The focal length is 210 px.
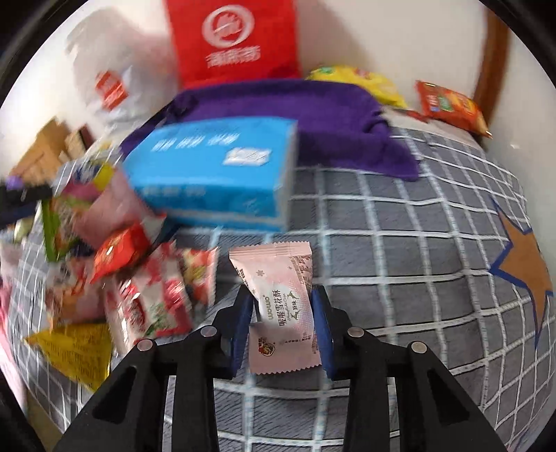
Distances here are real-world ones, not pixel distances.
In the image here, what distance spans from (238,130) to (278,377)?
0.557 feet

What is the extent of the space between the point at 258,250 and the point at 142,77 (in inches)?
16.96

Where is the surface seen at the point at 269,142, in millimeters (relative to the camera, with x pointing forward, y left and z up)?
(138, 9, 65)

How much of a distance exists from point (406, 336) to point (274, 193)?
0.412ft

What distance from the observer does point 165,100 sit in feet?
1.085

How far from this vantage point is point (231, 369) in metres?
0.061

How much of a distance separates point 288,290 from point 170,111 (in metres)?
0.353

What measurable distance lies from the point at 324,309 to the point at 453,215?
6.91 inches

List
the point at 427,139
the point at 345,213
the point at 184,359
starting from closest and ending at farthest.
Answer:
the point at 184,359, the point at 345,213, the point at 427,139

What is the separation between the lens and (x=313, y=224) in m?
0.167

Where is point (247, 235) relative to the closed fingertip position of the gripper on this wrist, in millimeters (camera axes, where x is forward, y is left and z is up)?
(35, 28, 37)

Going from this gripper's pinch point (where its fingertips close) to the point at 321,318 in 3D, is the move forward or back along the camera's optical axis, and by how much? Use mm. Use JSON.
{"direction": "back", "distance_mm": 44}

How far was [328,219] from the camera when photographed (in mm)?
169

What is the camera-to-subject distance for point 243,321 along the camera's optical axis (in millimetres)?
87

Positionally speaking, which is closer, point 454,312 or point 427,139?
point 454,312

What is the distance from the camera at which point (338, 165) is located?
203 millimetres

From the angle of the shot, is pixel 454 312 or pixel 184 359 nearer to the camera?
pixel 184 359

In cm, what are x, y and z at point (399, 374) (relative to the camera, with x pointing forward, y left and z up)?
(5.9, -4.4, -5.2)

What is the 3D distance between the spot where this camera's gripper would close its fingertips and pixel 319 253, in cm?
4.3

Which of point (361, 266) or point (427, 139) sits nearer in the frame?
point (361, 266)

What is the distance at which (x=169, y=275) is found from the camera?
0.405 feet

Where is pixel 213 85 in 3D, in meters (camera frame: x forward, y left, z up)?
(0.313, 0.129, 0.283)

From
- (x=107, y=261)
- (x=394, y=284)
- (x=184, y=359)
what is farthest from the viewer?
(x=394, y=284)

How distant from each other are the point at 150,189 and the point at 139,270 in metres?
0.060

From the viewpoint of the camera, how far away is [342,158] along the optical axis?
195mm

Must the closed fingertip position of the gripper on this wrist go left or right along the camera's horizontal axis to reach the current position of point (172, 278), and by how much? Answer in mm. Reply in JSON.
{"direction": "left", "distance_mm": 72}

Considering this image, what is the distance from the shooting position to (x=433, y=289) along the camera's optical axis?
0.423 ft
